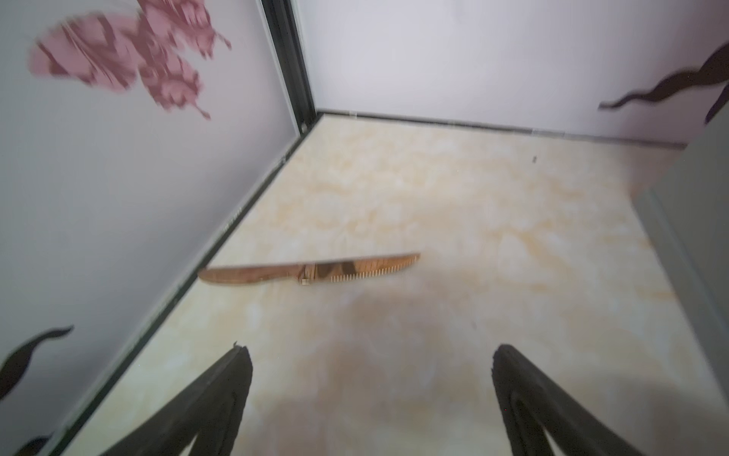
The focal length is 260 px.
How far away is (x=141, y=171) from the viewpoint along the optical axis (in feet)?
0.84

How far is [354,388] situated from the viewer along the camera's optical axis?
18.3 centimetres

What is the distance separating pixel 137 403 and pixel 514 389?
25.3cm

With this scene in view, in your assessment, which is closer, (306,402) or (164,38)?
(306,402)

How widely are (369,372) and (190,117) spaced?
0.32 meters

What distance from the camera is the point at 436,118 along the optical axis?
0.43m

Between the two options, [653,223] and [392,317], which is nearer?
[392,317]

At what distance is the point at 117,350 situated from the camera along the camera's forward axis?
26.2cm

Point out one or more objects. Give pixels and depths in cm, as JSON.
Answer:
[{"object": "toothed wooden comb", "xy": [312, 270], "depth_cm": 24.5}]

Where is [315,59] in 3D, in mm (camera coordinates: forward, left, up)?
(426, 88, 245)

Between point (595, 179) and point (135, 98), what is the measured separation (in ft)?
1.63

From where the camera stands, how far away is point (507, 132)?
0.37 meters

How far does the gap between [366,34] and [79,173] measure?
0.37m

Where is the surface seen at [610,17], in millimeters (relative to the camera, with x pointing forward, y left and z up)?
(297, -284, 217)

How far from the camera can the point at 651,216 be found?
0.25m

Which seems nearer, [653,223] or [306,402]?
[306,402]

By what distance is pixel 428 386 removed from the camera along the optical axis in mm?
181

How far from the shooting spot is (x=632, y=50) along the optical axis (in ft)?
1.01
